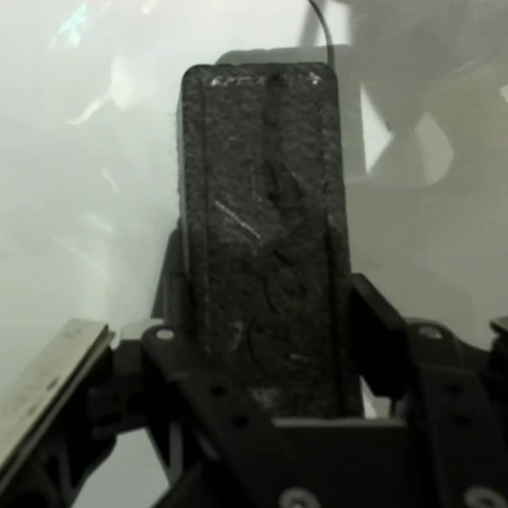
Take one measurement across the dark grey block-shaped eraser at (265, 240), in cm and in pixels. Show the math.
True span ≈ 5.2 cm
Edge pixels: (183, 247), (346, 235)
Span in the image = √((346 - 183)² + (247 - 235)²) = 163 px
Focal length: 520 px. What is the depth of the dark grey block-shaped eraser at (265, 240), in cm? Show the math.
Distance = focal length × true span / span in the image = 520 × 5.2 / 163 = 16.6 cm
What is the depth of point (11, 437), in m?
0.089
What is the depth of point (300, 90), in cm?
17.2
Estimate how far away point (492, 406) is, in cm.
11.5
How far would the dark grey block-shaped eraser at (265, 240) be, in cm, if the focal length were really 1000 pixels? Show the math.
Distance = focal length × true span / span in the image = 1000 × 5.2 / 163 = 31.9 cm
